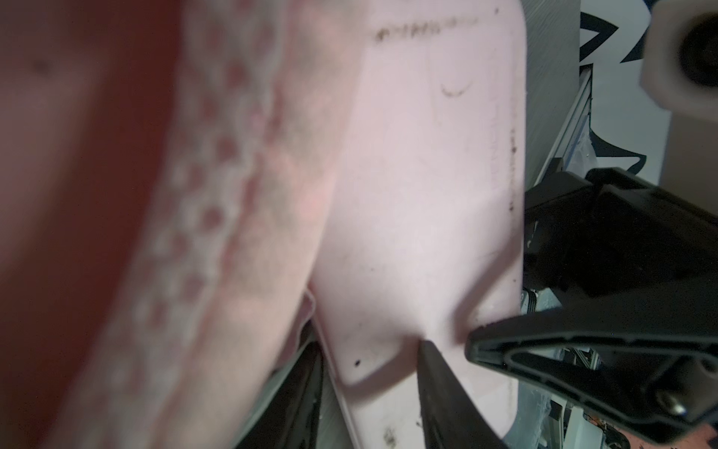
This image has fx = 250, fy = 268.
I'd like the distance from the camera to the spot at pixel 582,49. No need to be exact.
16 in
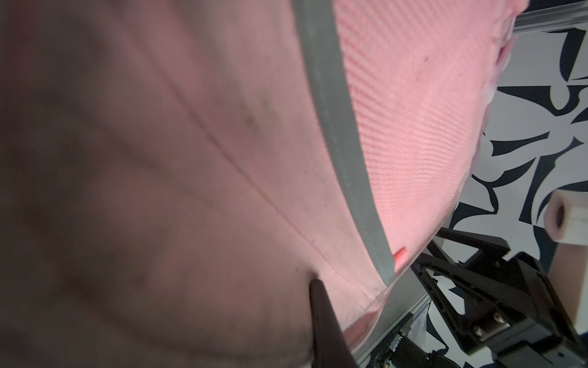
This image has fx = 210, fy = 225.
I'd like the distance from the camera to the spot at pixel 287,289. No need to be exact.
3 in
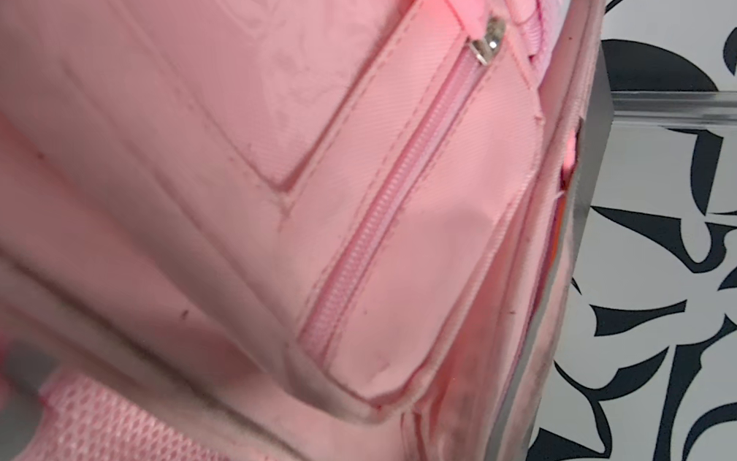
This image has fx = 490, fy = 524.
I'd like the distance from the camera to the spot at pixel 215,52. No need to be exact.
3 in
